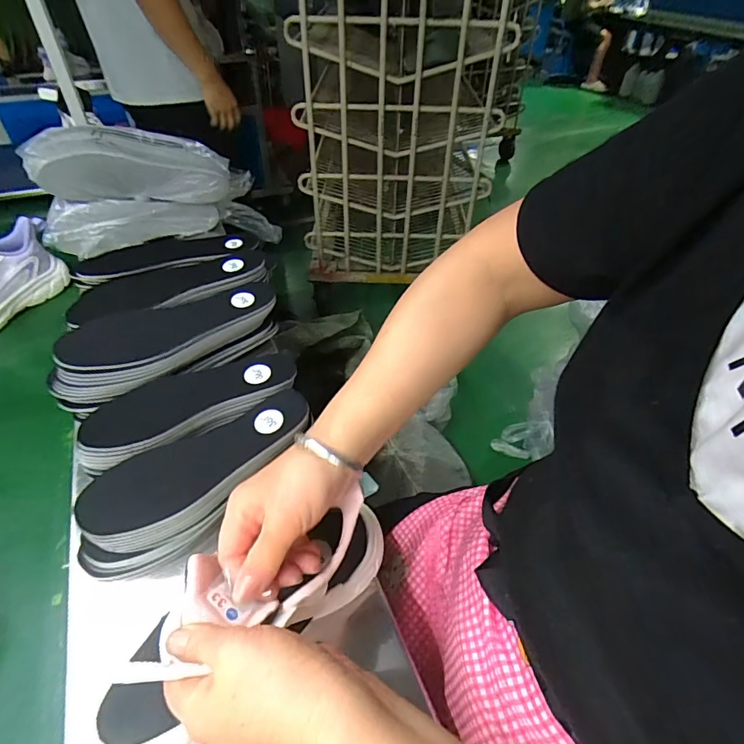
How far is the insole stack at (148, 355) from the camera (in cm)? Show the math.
Edge pixels: (48, 385), (271, 285)
Actual span ≈ 28.7 cm
Span in pixels = √((271 − 48)² + (385 − 285)²) = 244 px
Focal length ≈ 450 px
Depth = focal length × actual span / span in pixels = 450 × 28.7 / 244 = 52.9 cm
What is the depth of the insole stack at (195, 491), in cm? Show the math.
Edge pixels: (79, 547), (308, 426)
Actual span ≈ 23.9 cm
Span in pixels = √((308 − 79)² + (547 − 426)²) = 259 px
Depth = focal length × actual span / span in pixels = 450 × 23.9 / 259 = 41.5 cm
